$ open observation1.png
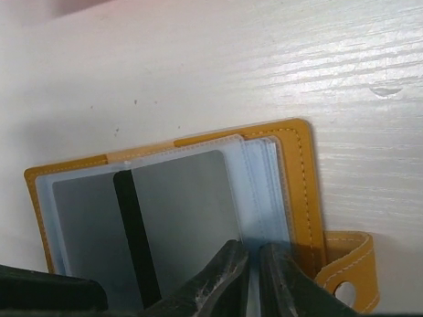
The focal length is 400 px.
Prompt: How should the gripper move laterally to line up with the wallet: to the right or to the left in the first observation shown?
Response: left

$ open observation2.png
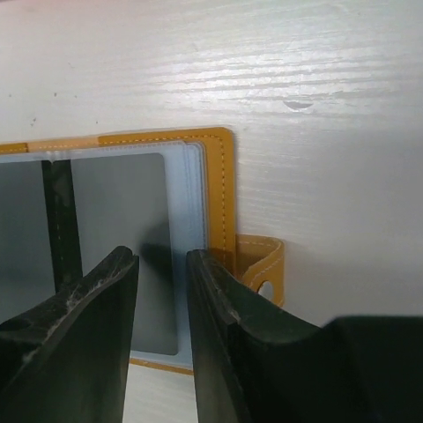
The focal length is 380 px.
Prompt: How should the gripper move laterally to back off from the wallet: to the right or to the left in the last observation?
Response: right

